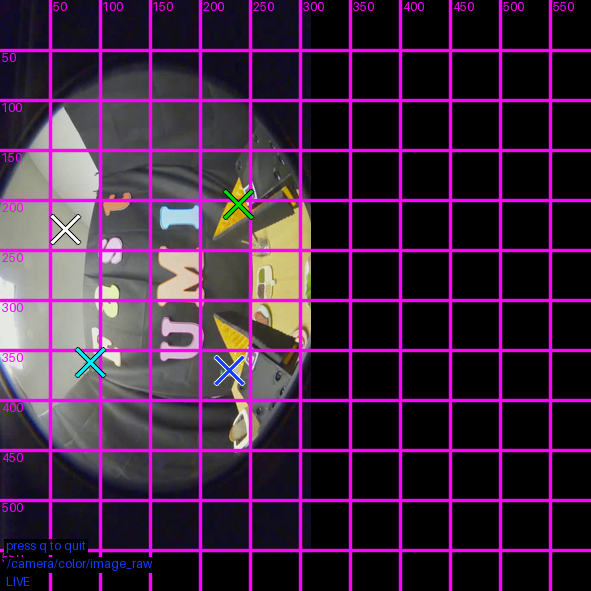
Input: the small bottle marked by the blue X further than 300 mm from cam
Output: yep
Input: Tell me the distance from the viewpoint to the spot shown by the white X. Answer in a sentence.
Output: Its depth is about 1651 mm.
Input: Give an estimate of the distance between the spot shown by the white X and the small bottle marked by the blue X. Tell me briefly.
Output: Looks like 2659 mm.
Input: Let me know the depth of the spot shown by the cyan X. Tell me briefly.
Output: Depth: 967 mm.
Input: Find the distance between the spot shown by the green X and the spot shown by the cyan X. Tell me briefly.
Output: About 1517 mm, straight-line.
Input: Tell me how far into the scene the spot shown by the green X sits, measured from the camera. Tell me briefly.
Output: 86 mm from the camera.
